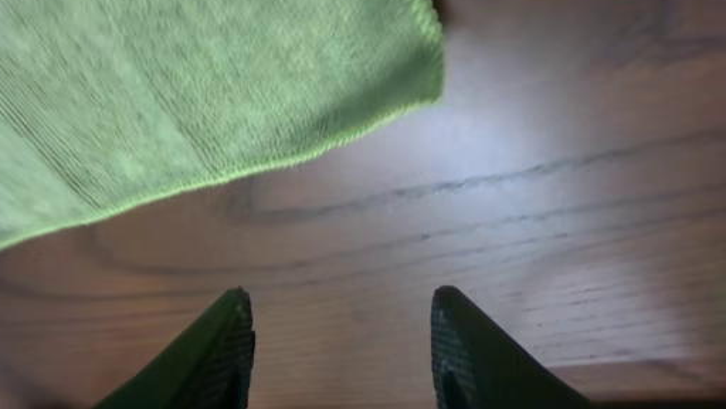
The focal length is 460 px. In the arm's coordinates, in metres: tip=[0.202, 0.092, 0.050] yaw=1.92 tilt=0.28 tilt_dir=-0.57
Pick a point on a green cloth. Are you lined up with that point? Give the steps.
Green cloth: at (146, 46)
Spot straight below the gripper: (383, 151)
Error right in the picture ≈ -0.076 m
Error up in the picture ≈ 0.029 m
Picture right, in the arm's axes = (cos(yaw), sin(yaw)) = (cos(1.92), sin(1.92)) = (-0.342, 0.940)
Picture up, in the arm's axes = (-sin(yaw), cos(yaw)) = (-0.940, -0.342)
Move = error right × picture right + error up × picture up = -0.076 × (-0.342, 0.940) + 0.029 × (-0.940, -0.342) = (-0.001, -0.081) m
New position = tip + move = (0.202, 0.092) + (-0.001, -0.081) = (0.201, 0.011) m
Distance to move = √((-0.001)² + (-0.081)²) = 0.081 m
Lined up (within 0.02 m)? 0.081 ≥ 0.02, so no
